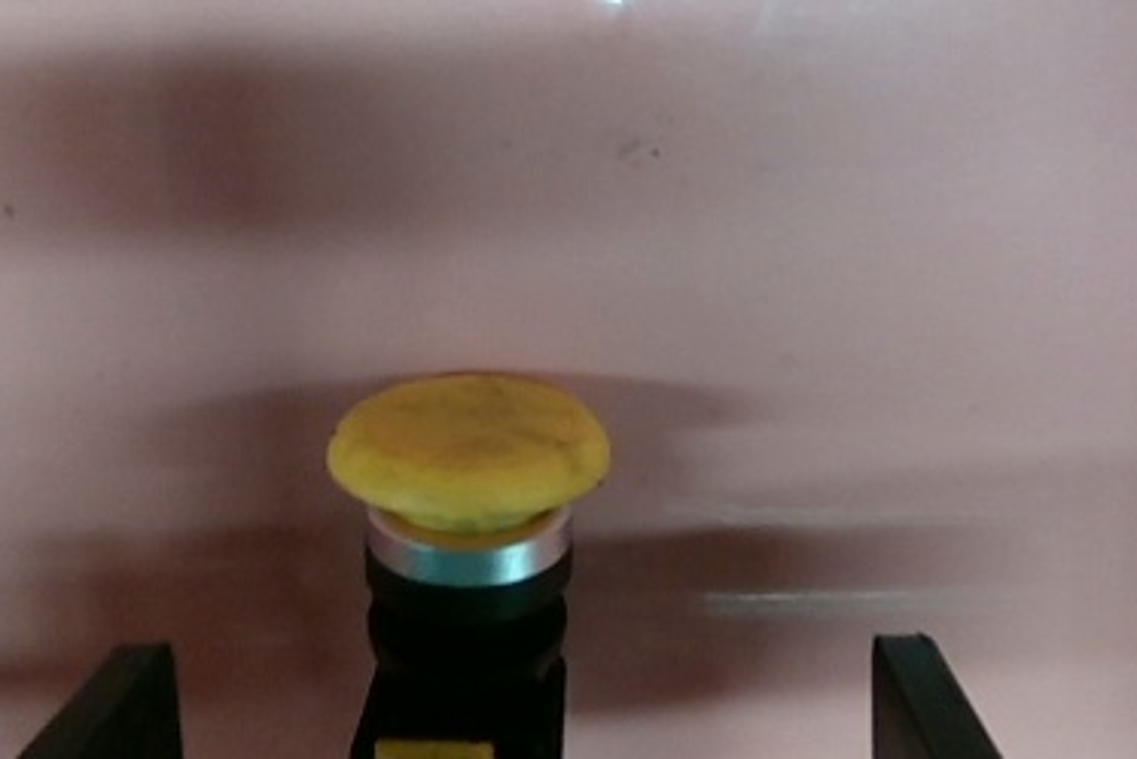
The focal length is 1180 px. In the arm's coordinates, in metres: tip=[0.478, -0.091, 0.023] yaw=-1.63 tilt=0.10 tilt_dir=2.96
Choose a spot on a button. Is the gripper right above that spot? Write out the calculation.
Button: pixel (464, 626)
Going straight down, the gripper lands at: (526, 659)
Error right in the image ≈ -0.008 m
Error up in the image ≈ 0.009 m
Image right, in the arm's axes = (cos(yaw), sin(yaw)) = (cos(-1.63), sin(-1.63)) = (-0.059, -0.998)
Image up, in the arm's axes = (-sin(yaw), cos(yaw)) = (0.998, -0.059)
Move = error right × image right + error up × image up = -0.008 × (-0.059, -0.998) + 0.009 × (0.998, -0.059) = (0.009, 0.007) m
Target = tip + move = (0.478, -0.091) + (0.009, 0.007) = (0.487, -0.084) m
Distance to move = √(0.009² + 0.007²) = 0.011 m
Lined up (within 0.02 m)? 0.011 < 0.02, so yes
